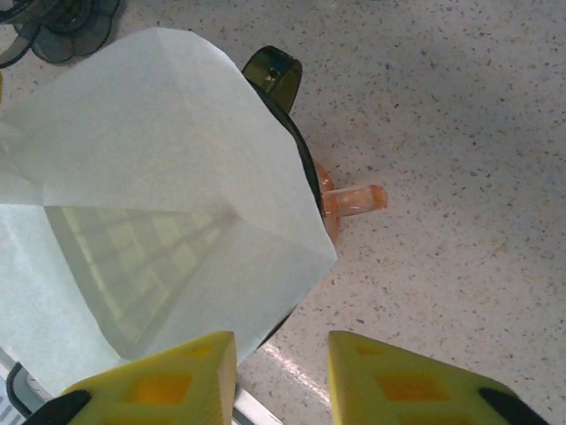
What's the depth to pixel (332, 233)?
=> 0.276 m
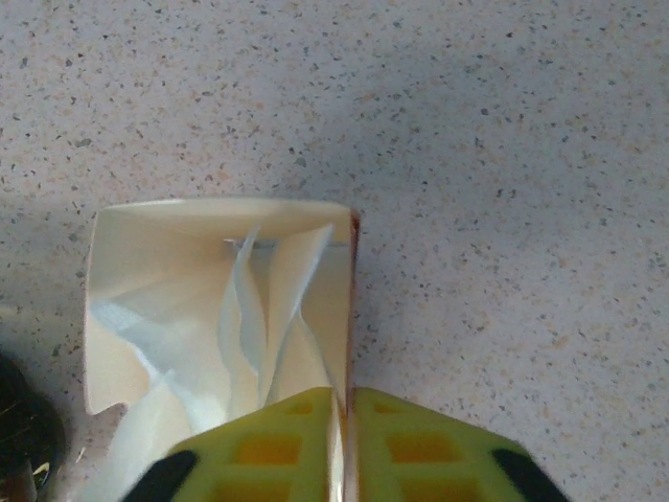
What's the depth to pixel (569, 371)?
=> 0.192 m
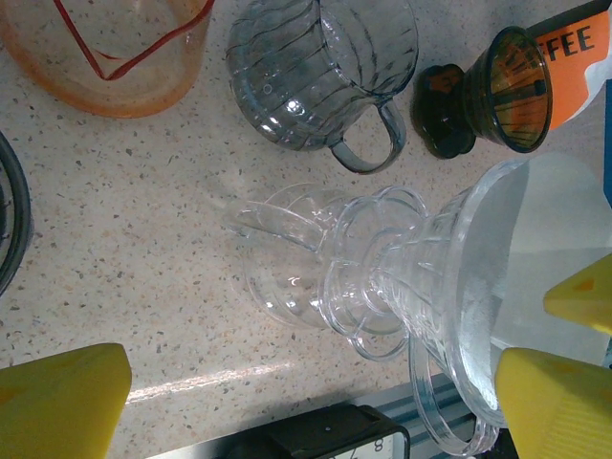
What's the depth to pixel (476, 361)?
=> 0.127 m
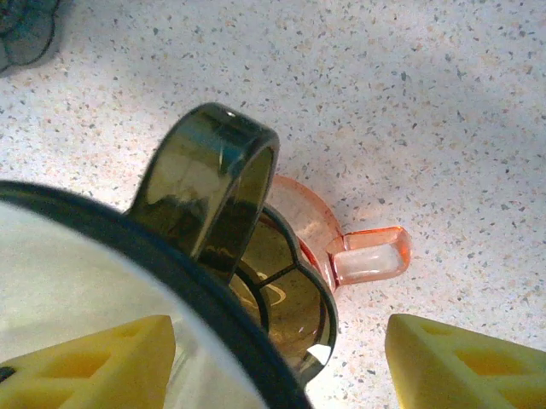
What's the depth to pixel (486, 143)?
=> 0.193 m
